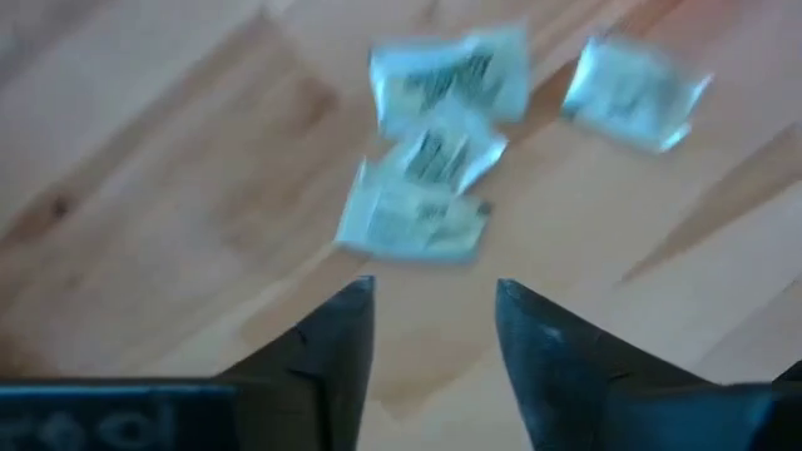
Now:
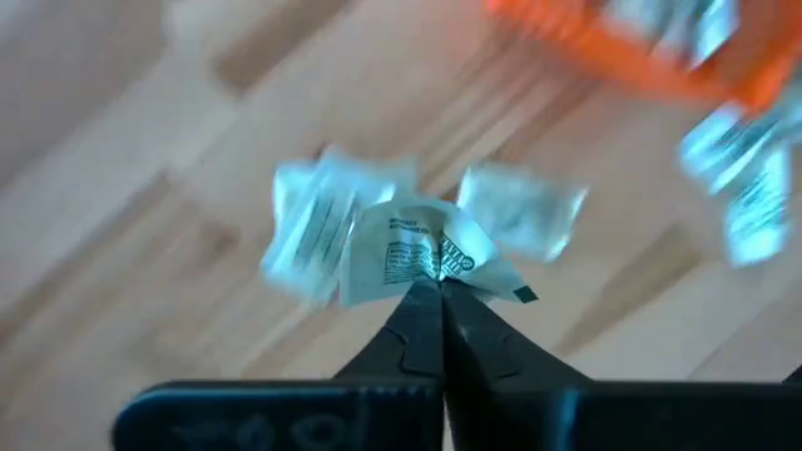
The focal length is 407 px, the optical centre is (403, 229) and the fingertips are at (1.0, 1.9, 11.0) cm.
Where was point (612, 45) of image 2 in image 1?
out of view
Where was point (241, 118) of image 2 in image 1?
out of view
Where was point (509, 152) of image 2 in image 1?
[633, 24]
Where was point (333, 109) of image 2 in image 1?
out of view
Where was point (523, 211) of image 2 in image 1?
[642, 92]
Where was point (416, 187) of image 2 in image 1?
[527, 61]
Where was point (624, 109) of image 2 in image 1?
out of view
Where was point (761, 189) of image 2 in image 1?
out of view
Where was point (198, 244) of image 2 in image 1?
[295, 103]
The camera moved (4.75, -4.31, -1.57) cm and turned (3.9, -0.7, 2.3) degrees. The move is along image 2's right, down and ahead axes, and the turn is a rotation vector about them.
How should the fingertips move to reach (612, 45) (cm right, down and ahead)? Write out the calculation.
In image 1: out of view, so can't triangulate
Depth by eye: about 15.4 cm
Right of the camera = (x - centre x) * depth / focal length = (612 - 403) * 15.4 / 407 = 7.9 cm
Down from the camera = (y - centre y) * depth / focal length = (45 - 229) * 15.4 / 407 = -7.0 cm
Offset = (right, down, depth) - fingertips = (7.9, -7.0, 15.4) - (1.0, 1.9, 11.0) = (6.9, -8.9, 4.4) cm
Would closing now pinch that exact spot? no
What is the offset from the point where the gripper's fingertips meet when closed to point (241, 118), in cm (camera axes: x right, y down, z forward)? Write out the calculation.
In image 1: out of view, so can't triangulate
Depth by eye: about 17.1 cm
Right of the camera = (x - centre x) * depth / focal length = (241 - 403) * 17.1 / 407 = -6.8 cm
Down from the camera = (y - centre y) * depth / focal length = (118 - 229) * 17.1 / 407 = -4.7 cm
Offset = (right, down, depth) - fingertips = (-6.8, -4.7, 17.1) - (1.0, 1.9, 11.0) = (-7.8, -6.6, 6.1) cm
Would closing now pinch that exact spot? no
